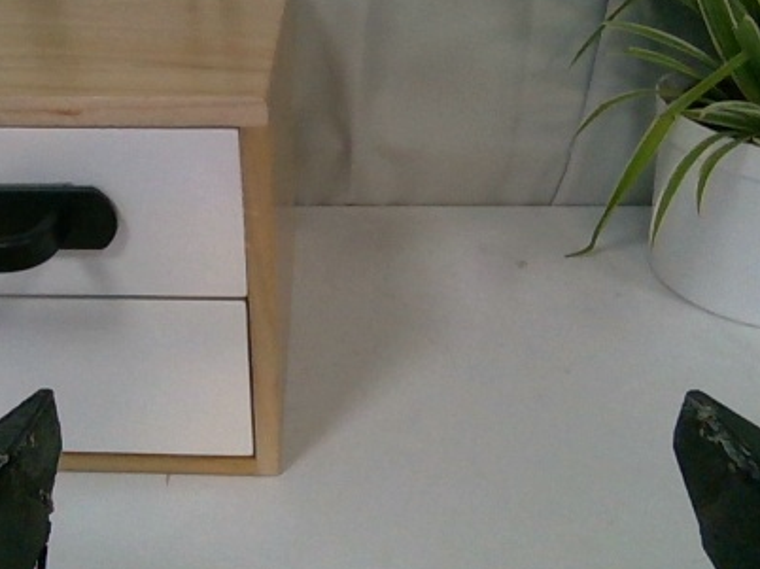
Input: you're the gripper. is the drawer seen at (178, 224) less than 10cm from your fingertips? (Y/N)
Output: N
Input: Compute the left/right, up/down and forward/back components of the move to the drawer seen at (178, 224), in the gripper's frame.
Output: 5.5cm to the left, 8.0cm down, 19.7cm forward
